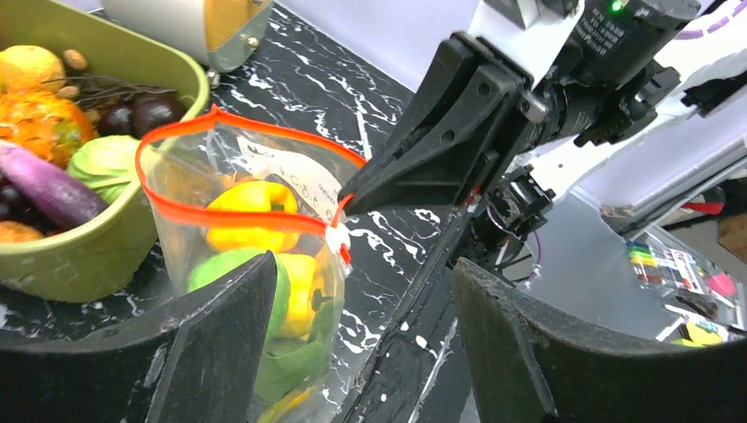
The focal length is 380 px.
Is the purple eggplant left or right of the robot hand?
left
After going 0.1m forward, am I still short of the purple eggplant?
yep
What's the approach-axis offset to the white label at (322, 197) from the fingertips?
0.105m
aligned with the white label at (322, 197) within 0.04m?
nope
